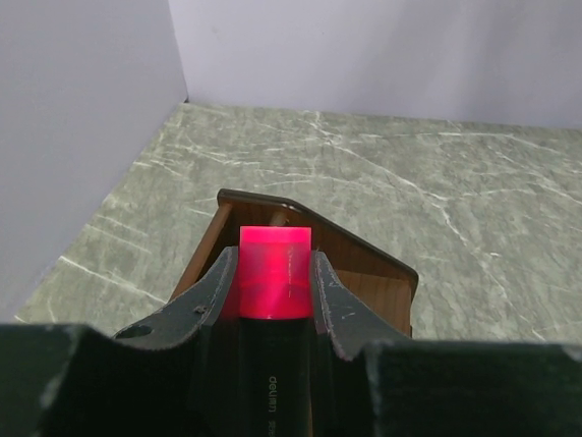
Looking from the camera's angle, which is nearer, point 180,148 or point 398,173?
point 398,173

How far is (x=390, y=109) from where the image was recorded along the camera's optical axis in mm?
593

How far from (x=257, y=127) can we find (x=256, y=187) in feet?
0.45

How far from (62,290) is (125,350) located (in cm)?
38.1

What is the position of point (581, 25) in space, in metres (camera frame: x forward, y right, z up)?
(0.486, 0.364, 0.241)

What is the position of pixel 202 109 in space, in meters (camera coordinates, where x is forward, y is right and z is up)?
(0.611, -0.135, 0.168)

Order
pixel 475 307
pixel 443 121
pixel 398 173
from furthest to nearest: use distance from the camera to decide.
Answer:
pixel 443 121 → pixel 398 173 → pixel 475 307

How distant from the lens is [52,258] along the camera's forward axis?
38.7cm

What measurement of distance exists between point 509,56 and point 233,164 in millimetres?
393

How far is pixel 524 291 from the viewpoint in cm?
35.4

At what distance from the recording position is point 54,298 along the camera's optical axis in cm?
36.1

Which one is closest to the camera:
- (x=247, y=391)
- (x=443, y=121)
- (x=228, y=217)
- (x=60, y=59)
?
(x=247, y=391)

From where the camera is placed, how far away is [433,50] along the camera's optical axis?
0.53 metres

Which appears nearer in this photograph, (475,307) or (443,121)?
(475,307)

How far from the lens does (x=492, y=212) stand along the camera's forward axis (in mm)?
431

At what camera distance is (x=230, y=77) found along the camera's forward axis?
61.4 centimetres

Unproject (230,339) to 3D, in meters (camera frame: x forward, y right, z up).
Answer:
(0.102, -0.015, -0.031)

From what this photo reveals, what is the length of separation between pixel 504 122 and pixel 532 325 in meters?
0.35

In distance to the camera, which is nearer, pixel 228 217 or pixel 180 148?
pixel 228 217

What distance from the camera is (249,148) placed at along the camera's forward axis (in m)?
0.53

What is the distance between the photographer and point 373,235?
409mm

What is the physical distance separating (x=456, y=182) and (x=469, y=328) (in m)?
0.20

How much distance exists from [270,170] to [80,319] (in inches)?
10.26
